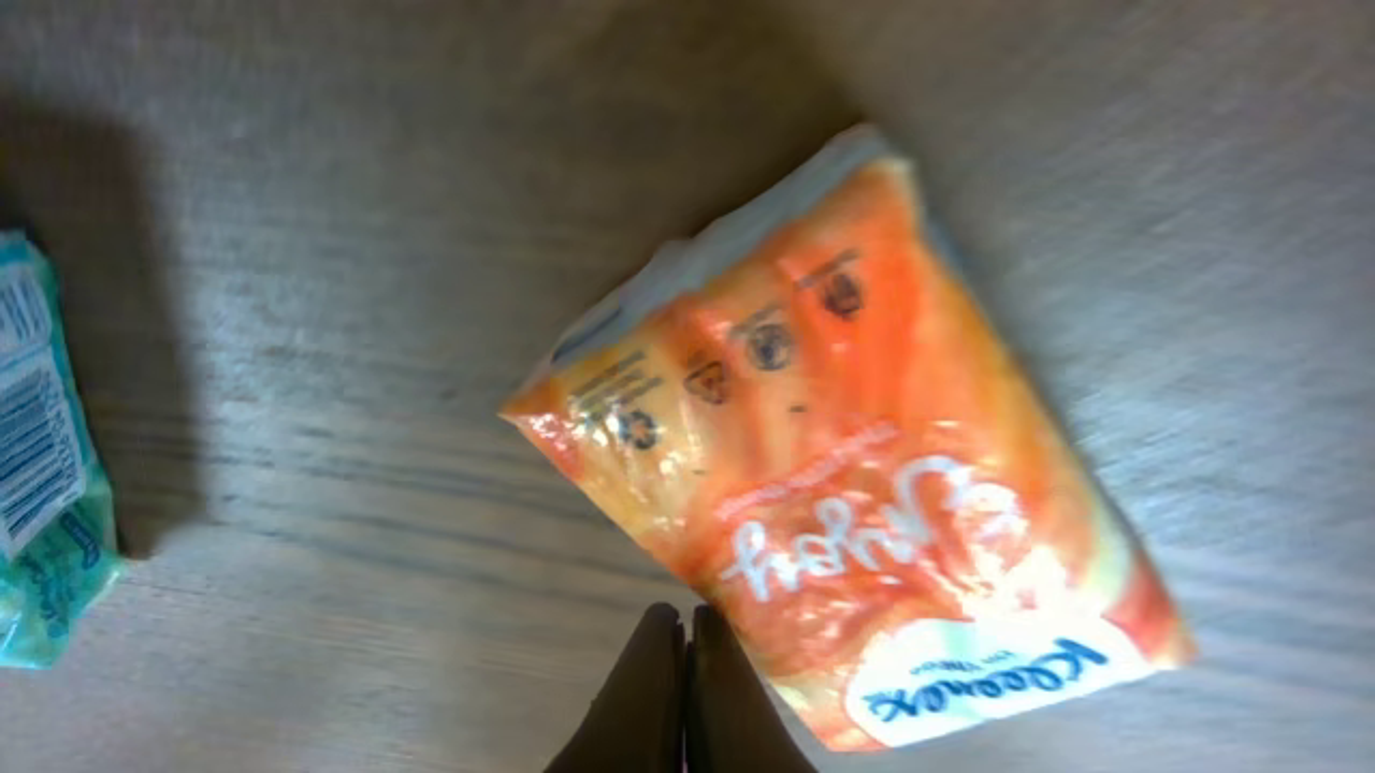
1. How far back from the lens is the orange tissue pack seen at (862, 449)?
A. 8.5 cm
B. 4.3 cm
A. 8.5 cm
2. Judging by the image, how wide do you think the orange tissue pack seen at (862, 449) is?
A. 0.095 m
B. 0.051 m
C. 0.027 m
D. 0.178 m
B. 0.051 m
